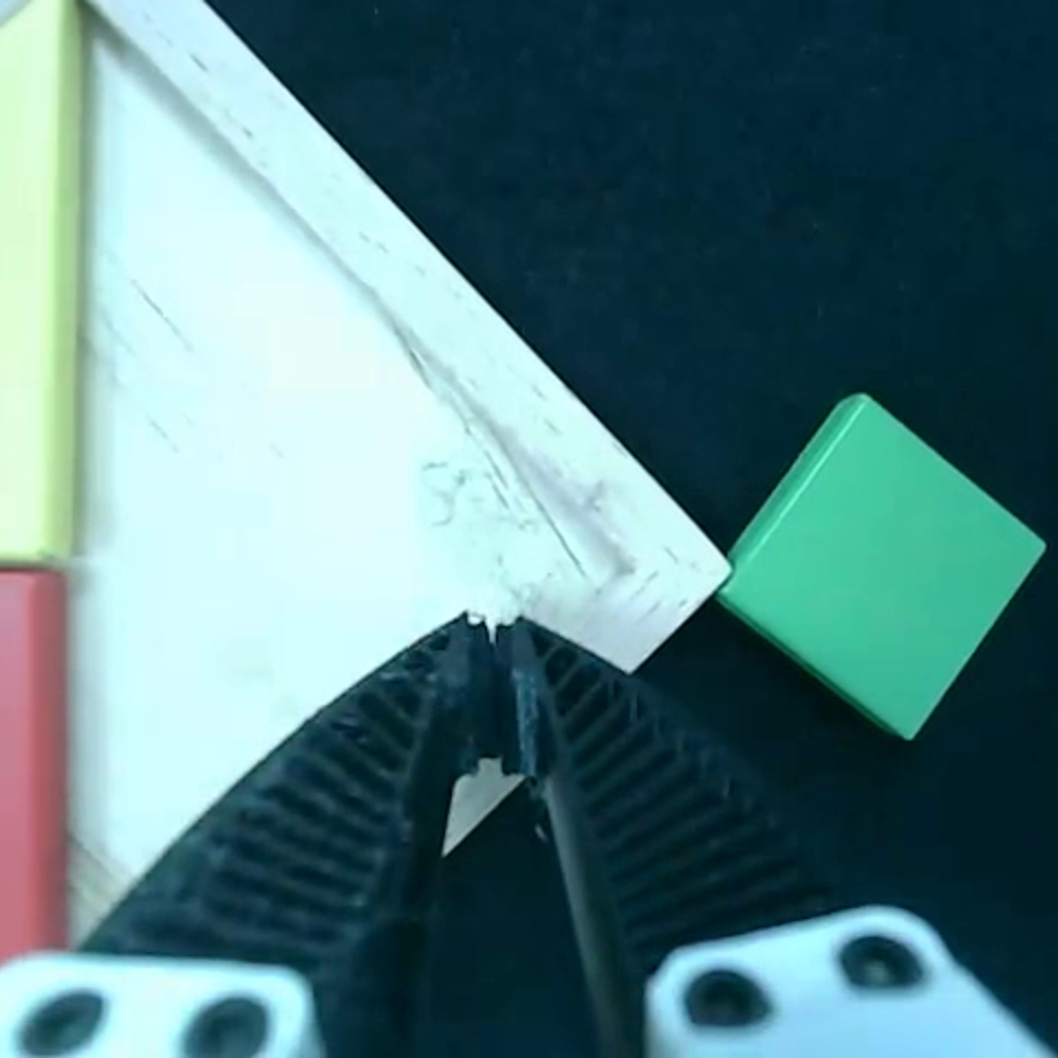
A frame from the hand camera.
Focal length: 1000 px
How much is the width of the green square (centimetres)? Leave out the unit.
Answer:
3.7
